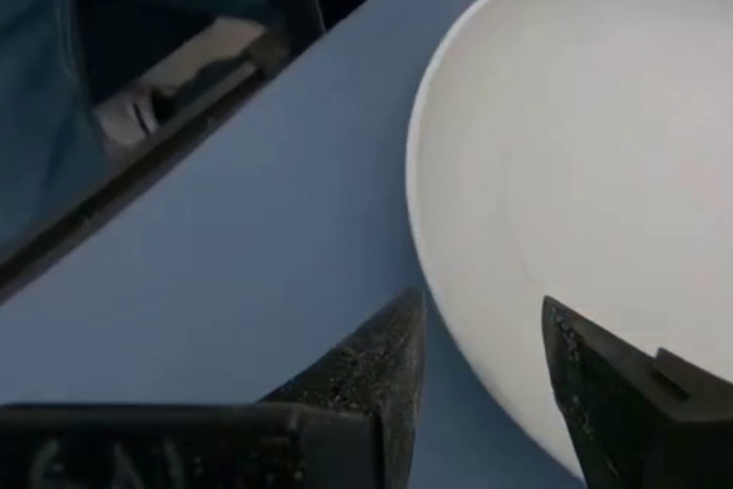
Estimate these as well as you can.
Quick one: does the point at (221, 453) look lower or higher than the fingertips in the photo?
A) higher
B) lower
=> B
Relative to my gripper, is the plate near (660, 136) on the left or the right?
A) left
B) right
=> B
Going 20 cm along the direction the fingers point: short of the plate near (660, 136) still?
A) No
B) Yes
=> A
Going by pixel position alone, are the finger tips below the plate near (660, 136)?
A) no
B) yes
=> B
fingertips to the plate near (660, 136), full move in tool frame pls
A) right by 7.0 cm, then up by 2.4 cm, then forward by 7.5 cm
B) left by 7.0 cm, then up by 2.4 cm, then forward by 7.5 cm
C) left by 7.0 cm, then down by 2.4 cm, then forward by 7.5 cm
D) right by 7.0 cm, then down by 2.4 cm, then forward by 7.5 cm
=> A
